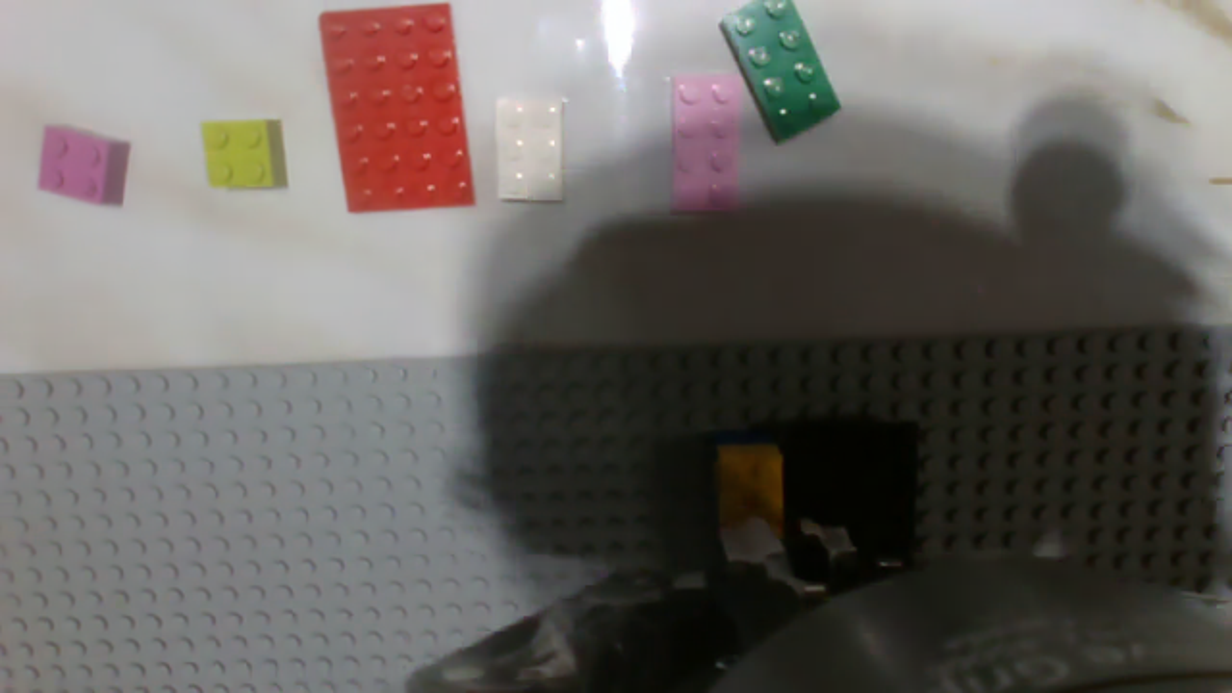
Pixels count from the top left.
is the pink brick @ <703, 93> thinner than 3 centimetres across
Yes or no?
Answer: yes
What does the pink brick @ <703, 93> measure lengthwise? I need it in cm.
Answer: I make the pink brick @ <703, 93> about 3.2 centimetres.
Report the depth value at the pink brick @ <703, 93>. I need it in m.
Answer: Around 0.212 metres.
